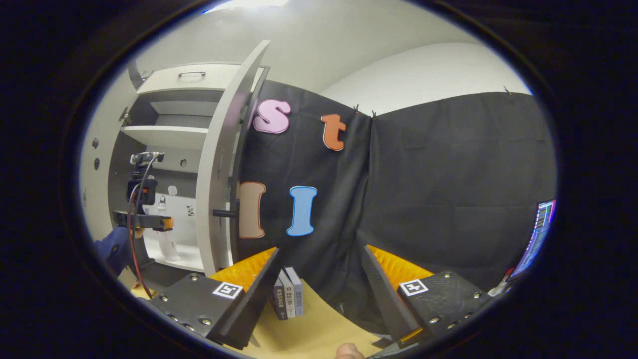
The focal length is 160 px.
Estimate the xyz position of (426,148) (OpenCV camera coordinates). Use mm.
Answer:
(539, -197, 653)

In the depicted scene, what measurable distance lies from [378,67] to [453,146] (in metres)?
1.094

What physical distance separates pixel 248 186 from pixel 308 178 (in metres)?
0.317

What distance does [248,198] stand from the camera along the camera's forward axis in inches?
28.51

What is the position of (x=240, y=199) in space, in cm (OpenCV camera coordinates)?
(-38.1, 9.4, 70.6)

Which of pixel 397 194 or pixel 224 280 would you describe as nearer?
pixel 224 280

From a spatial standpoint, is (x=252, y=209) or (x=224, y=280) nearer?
(x=224, y=280)

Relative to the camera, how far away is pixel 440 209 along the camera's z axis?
55.7 cm

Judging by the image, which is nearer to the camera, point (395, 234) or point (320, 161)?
point (395, 234)

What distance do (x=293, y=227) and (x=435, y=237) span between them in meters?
0.720

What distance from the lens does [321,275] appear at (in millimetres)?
857

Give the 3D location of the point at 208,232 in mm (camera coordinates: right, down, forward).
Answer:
(-129, 66, 144)

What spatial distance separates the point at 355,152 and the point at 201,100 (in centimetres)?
88.1

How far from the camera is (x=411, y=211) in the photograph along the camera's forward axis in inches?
26.79

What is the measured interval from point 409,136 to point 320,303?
3.863 feet

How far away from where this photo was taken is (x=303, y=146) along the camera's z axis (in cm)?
84.3

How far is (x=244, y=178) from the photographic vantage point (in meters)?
0.721

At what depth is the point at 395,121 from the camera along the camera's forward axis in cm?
82.3

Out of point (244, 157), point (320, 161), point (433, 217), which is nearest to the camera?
point (433, 217)

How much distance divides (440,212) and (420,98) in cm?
78.4

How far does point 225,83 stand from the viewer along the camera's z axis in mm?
330

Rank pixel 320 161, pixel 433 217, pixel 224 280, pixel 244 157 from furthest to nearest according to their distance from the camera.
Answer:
pixel 320 161 → pixel 244 157 → pixel 433 217 → pixel 224 280

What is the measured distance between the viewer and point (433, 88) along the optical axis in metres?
0.639
